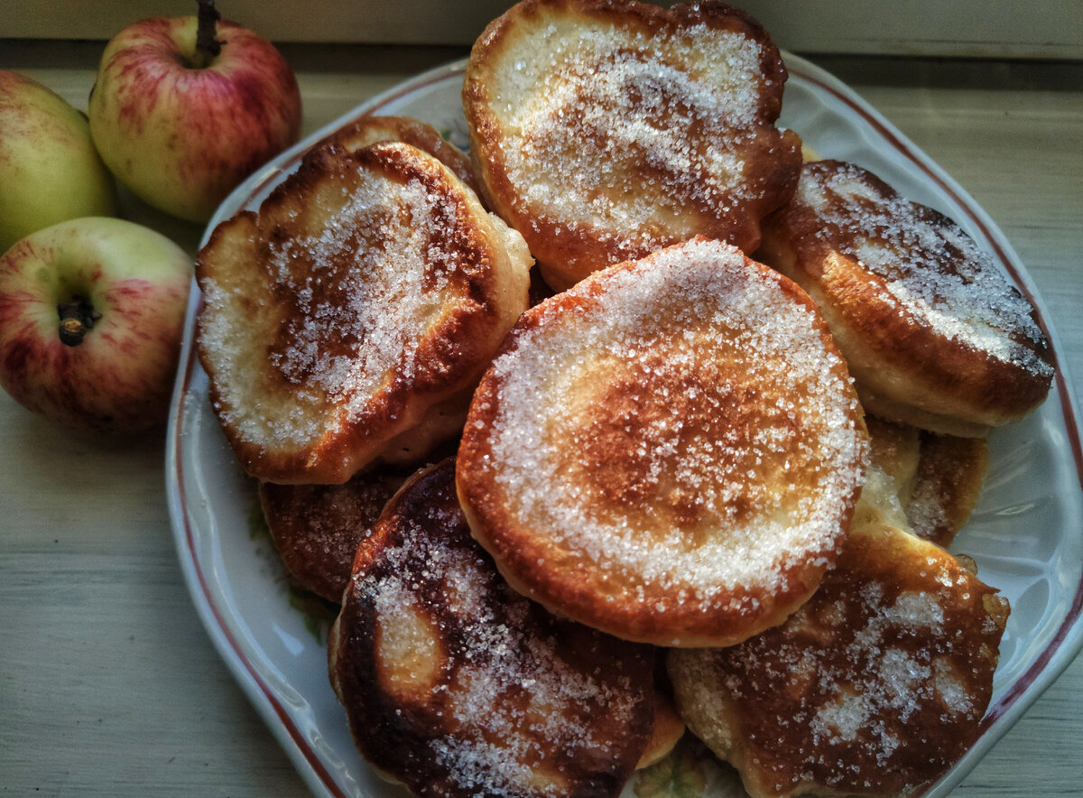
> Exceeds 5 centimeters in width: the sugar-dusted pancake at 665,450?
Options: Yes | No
Yes
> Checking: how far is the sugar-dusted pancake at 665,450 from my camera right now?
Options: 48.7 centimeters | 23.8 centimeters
23.8 centimeters
